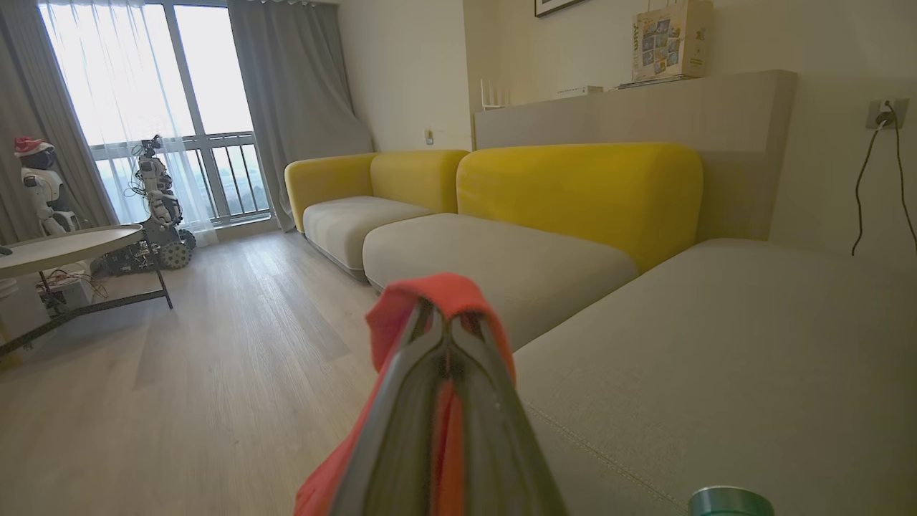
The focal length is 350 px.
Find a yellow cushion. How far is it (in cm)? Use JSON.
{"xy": [610, 194], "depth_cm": 123.8}
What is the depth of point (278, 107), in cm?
333.7
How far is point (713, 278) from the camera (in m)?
0.867
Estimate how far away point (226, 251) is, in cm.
295.6
